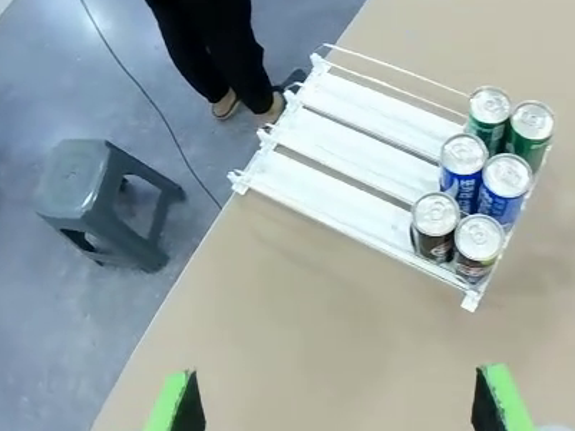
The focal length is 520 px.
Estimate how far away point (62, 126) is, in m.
2.053
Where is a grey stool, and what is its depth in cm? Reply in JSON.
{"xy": [86, 171], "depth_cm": 140.1}
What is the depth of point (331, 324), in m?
0.649
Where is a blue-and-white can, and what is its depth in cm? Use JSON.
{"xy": [462, 156], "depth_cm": 54.7}
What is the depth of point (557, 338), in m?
0.594
